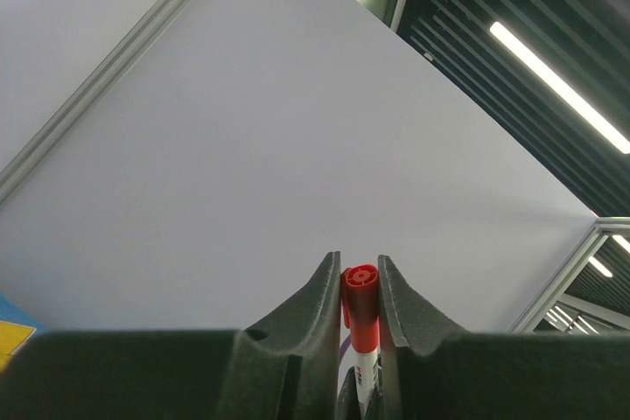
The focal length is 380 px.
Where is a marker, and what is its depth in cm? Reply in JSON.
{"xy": [359, 277], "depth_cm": 13.4}
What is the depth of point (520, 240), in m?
0.86
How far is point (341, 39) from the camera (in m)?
0.82
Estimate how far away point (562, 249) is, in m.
0.86
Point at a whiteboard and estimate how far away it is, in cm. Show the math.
Position in the image: (255, 157)
Edge pixels: (45, 162), (542, 166)
Size in pixels = sqrt((542 - 45)^2 + (166 - 162)^2) = 497 px
True size ≈ 107.8 cm
Distance from the camera = focal length * true size / size in pixels = 380 * 107.8 / 497 = 82.4 cm
